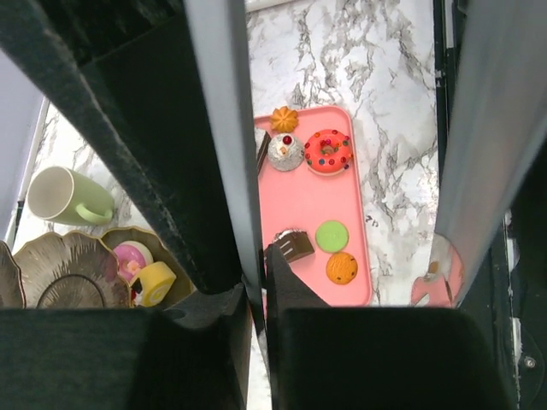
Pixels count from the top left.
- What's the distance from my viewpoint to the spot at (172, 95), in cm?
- 6.0 cm
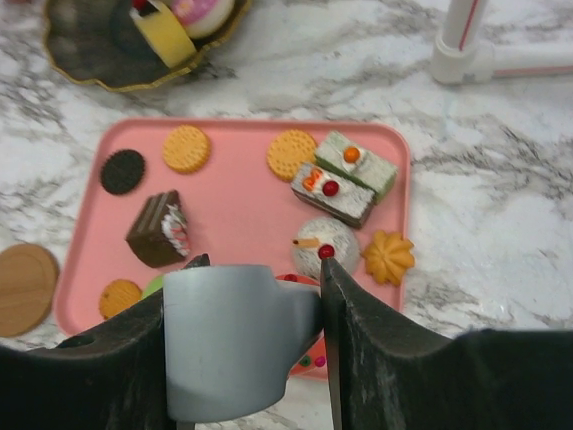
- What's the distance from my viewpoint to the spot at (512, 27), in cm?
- 36.7 cm
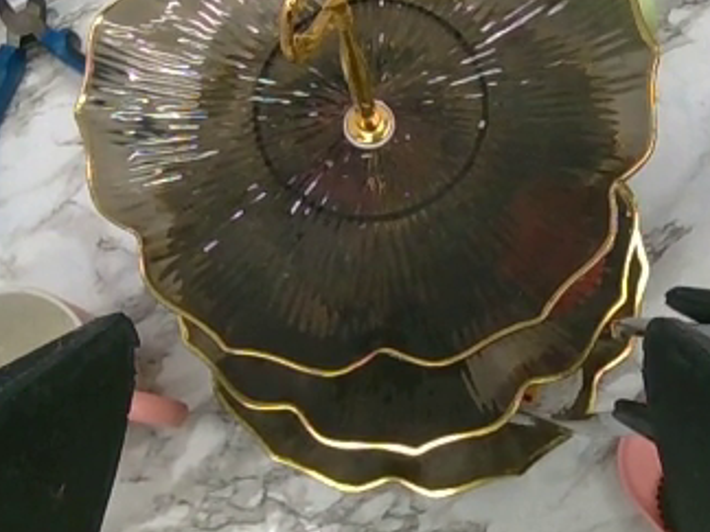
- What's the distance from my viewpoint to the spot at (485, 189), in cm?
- 25.6 cm
